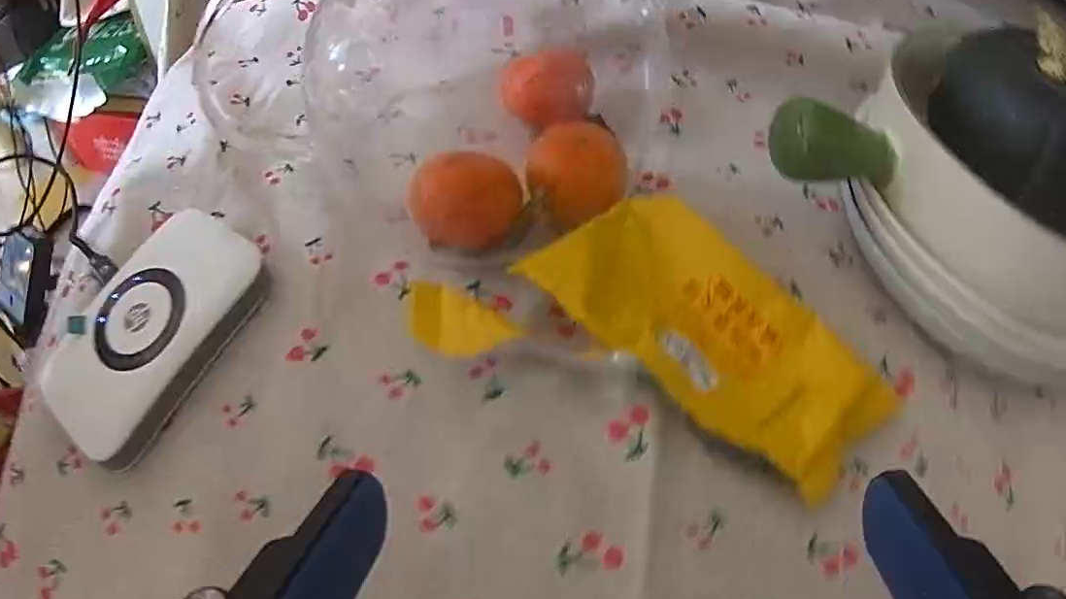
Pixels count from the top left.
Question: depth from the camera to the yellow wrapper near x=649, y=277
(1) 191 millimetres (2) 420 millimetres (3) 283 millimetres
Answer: (1)

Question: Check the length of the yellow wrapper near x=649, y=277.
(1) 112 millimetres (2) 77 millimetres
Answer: (1)

